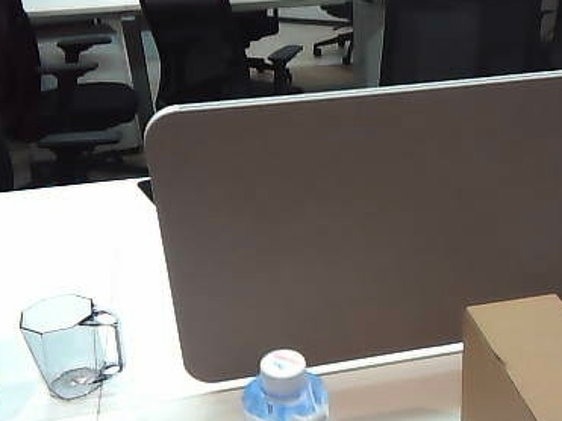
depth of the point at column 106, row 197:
1.367 m
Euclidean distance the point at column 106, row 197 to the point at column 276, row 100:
0.782 m
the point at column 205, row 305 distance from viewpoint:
0.749 m
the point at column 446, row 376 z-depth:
0.803 m
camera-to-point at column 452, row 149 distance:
0.705 m
